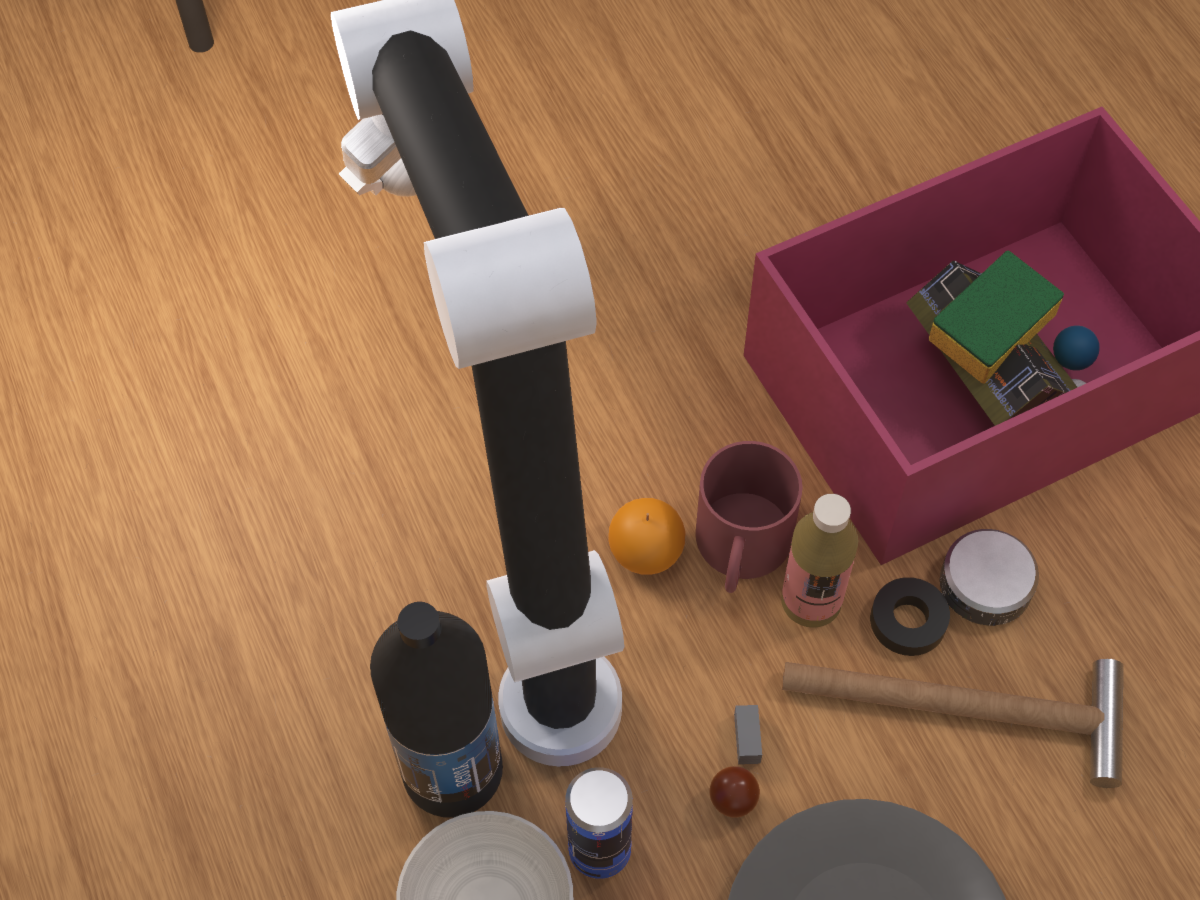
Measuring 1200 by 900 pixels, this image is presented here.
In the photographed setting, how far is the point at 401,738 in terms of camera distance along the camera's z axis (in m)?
1.365

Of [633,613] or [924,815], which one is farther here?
[633,613]

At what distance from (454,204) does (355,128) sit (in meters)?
0.366

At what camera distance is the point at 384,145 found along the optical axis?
1461 millimetres

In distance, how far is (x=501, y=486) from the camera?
1222mm

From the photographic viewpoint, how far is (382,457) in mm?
1686

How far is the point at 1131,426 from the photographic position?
164.4cm

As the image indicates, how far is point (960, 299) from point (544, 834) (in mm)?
613

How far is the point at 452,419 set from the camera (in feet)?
5.601

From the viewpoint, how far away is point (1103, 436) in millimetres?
1630

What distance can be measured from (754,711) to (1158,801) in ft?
1.163

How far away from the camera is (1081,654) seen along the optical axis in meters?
1.580

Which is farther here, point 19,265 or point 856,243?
point 19,265

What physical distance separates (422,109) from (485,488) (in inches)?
20.87

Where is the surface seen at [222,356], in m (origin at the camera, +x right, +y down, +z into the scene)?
(-0.375, -0.093, 1.745)

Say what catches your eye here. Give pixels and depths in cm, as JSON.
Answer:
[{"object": "block", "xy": [748, 734], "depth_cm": 152.2}]

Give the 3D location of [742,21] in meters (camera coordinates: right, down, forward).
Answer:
(0.159, -0.479, 1.964)

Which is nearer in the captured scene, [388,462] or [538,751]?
[538,751]
